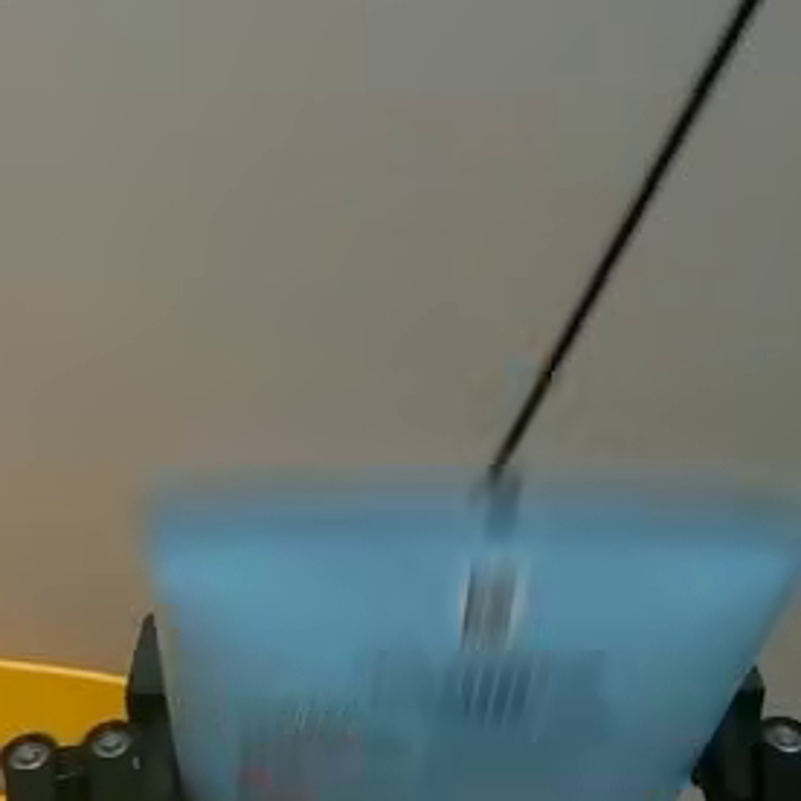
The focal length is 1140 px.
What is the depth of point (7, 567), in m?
0.305
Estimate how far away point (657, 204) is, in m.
0.246
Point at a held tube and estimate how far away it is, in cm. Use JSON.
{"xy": [538, 590], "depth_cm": 12.3}
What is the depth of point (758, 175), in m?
0.242
